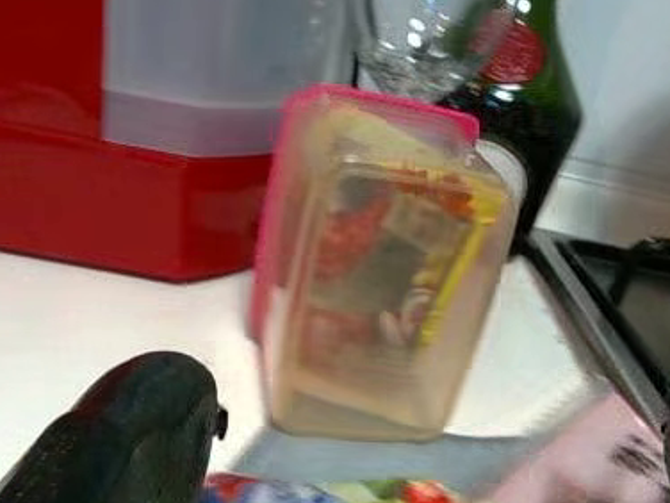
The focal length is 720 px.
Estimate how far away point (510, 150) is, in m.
0.37
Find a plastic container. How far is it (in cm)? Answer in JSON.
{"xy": [389, 220], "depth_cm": 19.1}
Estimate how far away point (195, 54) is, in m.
0.26
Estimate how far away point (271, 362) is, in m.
0.21
